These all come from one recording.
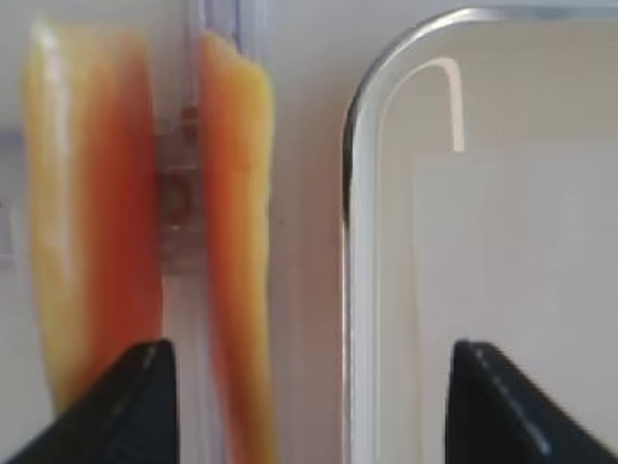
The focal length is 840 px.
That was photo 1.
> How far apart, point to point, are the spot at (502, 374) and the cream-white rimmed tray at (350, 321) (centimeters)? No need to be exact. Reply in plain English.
11 centimeters or so.
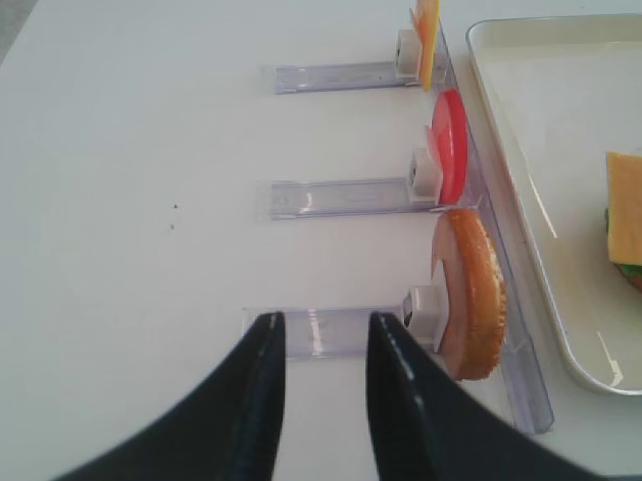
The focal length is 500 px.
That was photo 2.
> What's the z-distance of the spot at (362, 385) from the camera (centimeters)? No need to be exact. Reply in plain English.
Estimated at 32 centimeters.
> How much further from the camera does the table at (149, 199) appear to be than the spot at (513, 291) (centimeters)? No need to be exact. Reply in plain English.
Looks like 6 centimeters.
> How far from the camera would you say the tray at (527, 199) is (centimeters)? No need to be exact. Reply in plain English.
39 centimeters, roughly.
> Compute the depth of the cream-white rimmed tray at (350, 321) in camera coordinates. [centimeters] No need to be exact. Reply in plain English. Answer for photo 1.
Around 22 centimeters.
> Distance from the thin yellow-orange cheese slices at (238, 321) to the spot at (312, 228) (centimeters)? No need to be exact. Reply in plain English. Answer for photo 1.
They're about 10 centimeters apart.
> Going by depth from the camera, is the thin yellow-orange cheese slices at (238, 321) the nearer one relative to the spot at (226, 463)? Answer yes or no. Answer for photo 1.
Yes
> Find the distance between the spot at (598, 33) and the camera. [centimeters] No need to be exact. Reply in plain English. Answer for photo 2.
That's 49 centimeters.
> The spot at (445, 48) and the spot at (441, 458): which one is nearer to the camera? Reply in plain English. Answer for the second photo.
Closer: the spot at (441, 458)
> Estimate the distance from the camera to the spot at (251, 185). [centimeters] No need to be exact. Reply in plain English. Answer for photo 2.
It's 41 centimeters away.
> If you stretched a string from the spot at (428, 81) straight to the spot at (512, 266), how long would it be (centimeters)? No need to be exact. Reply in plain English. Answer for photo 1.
It's about 5 centimeters.
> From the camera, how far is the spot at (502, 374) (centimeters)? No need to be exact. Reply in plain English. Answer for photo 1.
It's roughly 11 centimeters from the lens.
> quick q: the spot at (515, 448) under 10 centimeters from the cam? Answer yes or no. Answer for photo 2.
Yes
